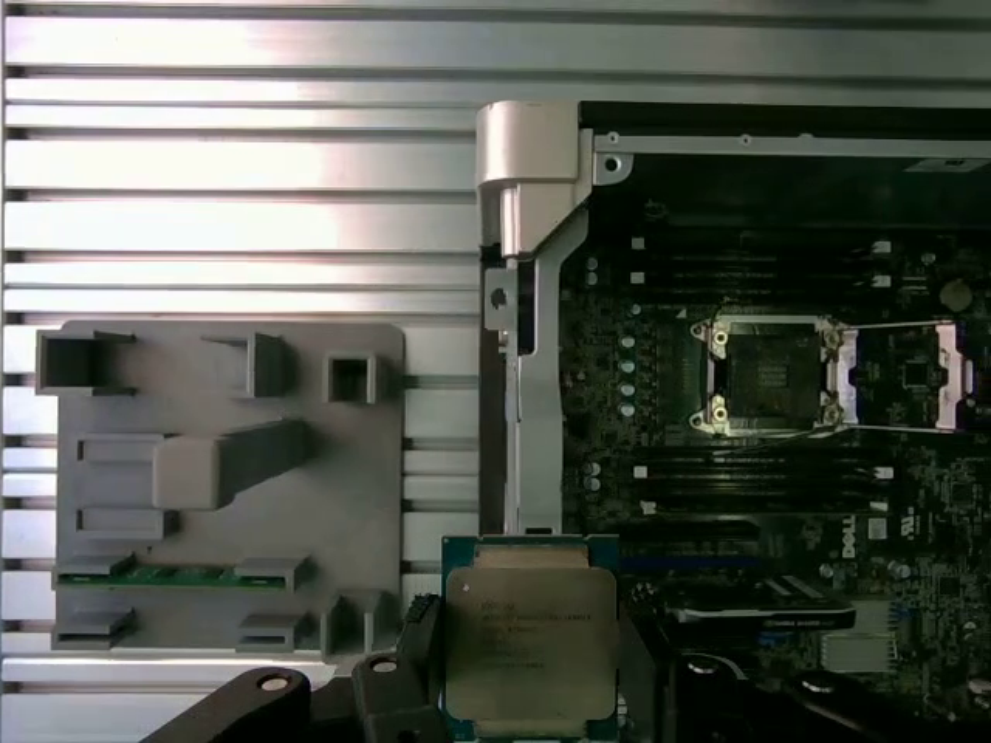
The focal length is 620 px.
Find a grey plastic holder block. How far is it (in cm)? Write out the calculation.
Location: (307, 533)
Edges: (58, 491), (400, 491)
Size in pixels = 400 - 58 = 342 px
Actual size ≈ 21.6 cm
Depth = focal length × actual size / size in pixels = 620 × 21.6 / 342 = 39.2 cm
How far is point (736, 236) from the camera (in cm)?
37.6
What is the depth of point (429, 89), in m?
0.394
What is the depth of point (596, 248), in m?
0.377
